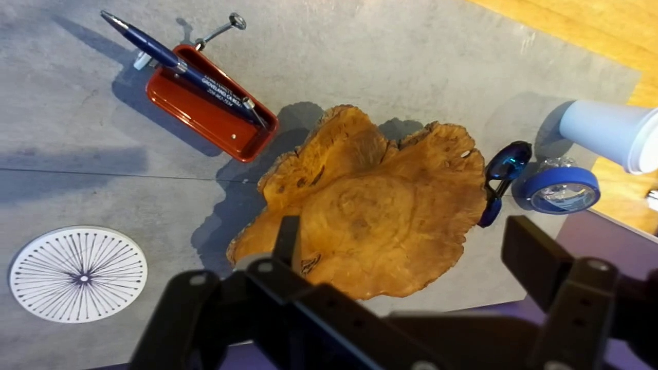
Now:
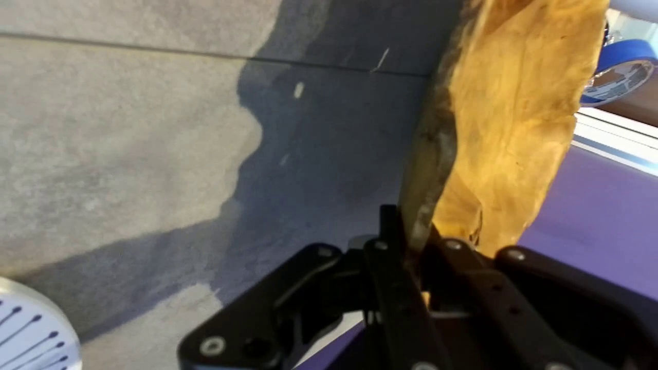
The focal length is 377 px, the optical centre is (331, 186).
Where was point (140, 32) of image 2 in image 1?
[178, 174]
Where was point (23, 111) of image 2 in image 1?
[144, 194]
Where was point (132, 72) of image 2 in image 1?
[175, 184]
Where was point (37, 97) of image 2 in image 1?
[148, 191]
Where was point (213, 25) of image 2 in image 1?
[203, 171]
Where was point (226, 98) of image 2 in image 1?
[208, 193]
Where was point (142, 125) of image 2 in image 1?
[177, 199]
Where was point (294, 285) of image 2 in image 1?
on the gripper
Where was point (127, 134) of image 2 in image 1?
[171, 202]
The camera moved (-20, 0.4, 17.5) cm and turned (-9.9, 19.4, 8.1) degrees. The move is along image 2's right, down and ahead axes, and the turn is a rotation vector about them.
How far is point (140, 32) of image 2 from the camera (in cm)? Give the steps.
Same point in image 1: (178, 174)
Lens distortion: small
Corrected for the turn = (178, 174) rotated by (9.9, -19.4, -8.1) degrees = (-13, 135)
Parallax in x = -13 - 140 = -153 px
Pixels from centre = -13 - 331 = -344 px
Depth = (focal length * move right - pixels from centre * move ahead) / parallax = (377 * (-20) - (-344) * 17.5) / (-153) = (-7540 - (-6020)) / (-153) = -1520 / (-153) = 9.9 cm
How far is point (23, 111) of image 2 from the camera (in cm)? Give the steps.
Same point in image 1: (144, 194)
Lens distortion: small
Corrected for the turn = (144, 194) rotated by (9.9, -19.4, -8.1) degrees = (-59, 166)
Parallax in x = -59 - 23 = -82 px
Pixels from centre = -59 - 331 = -390 px
Depth = (focal length * move right - pixels from centre * move ahead) / parallax = (377 * (-20) - (-390) * 17.5) / (-82) = (-7540 - (-6825)) / (-82) = -715 / (-82) = 8.7 cm
